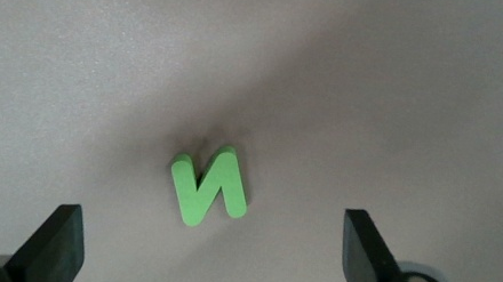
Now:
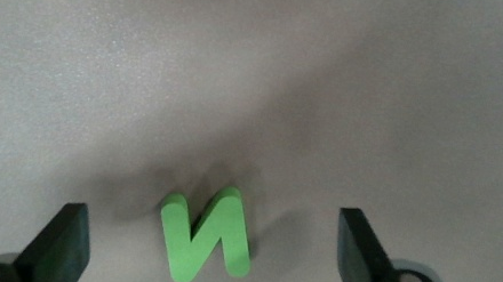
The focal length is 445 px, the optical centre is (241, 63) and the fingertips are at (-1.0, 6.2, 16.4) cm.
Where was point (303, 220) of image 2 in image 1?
[288, 170]
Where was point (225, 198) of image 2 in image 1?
[223, 154]
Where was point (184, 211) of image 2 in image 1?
[190, 167]
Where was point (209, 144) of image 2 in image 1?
[207, 111]
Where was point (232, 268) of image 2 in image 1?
[232, 211]
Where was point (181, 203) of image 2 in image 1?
[187, 161]
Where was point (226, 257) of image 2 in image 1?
[227, 202]
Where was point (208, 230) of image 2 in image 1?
[210, 181]
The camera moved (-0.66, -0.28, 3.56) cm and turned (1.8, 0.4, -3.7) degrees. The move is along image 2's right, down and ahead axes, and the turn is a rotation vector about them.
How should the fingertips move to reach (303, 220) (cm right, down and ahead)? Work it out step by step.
Same point in image 1: (288, 170)
Lens distortion: small
Without the rotation = (288, 170) rotated by (-1.8, -0.4, 3.7) degrees = (278, 188)
Disparity in y = 188 - 220 = -32 px
Pixels from centre = 188 - 63 = 125 px
Depth = (focal length × move down - pixels from centre × move ahead) / disparity = (445 × (-0.28) - 125 × 3.56) / (-32) = (-124.6 - 445) / (-32) = -569.6 / (-32) = 17.8 cm
Right of the camera = (x - centre x) × depth / focal length = (303 - 241) × 17.8 / 445 = 2.5 cm
Down from the camera = (y - centre y) × depth / focal length = (220 - 63) × 17.8 / 445 = 6.3 cm
From the fingertips = (right, down, depth) - fingertips = (2.5, 6.3, 17.8) - (-1.0, 6.2, 16.4) = (3.5, 0.1, 1.4) cm
Between the fingers? maybe
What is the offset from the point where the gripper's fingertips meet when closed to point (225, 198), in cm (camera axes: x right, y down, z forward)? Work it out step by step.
Same point in image 1: (223, 154)
Lens distortion: small
Without the rotation = (223, 154) rotated by (-1.8, -0.4, 3.7) degrees = (213, 167)
Disparity in y = 167 - 198 = -31 px
Pixels from centre = 167 - 63 = 104 px
Depth = (focal length × move down - pixels from centre × move ahead) / disparity = (445 × (-0.28) - 104 × 3.56) / (-31) = (-124.6 - 370.24) / (-31) = -494.84 / (-31) = 16.0 cm
Right of the camera = (x - centre x) × depth / focal length = (225 - 241) × 16.0 / 445 = -0.6 cm
Down from the camera = (y - centre y) × depth / focal length = (198 - 63) × 16.0 / 445 = 4.9 cm
From the fingertips = (right, down, depth) - fingertips = (-0.6, 4.9, 16.0) - (-1.0, 6.2, 16.4) = (0.4, -1.3, -0.4) cm
Between the fingers? maybe
